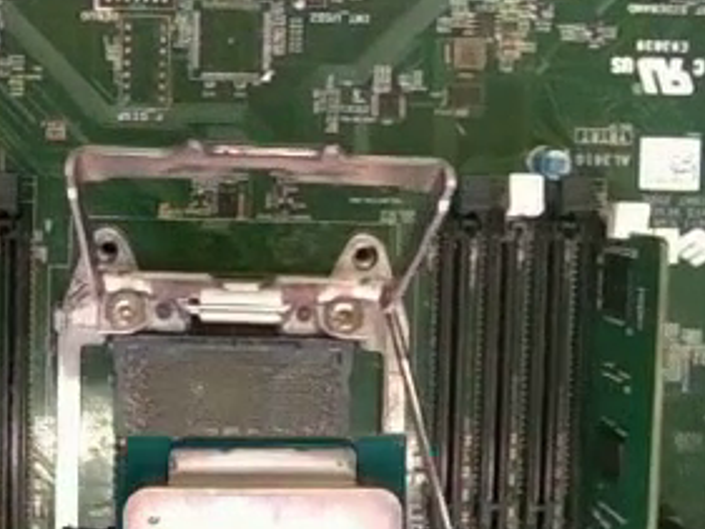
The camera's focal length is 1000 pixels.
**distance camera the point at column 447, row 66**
approx. 219 mm

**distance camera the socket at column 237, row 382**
approx. 216 mm

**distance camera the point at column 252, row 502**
approx. 148 mm

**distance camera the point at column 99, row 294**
approx. 209 mm

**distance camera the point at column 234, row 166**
approx. 209 mm

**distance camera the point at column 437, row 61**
approx. 218 mm

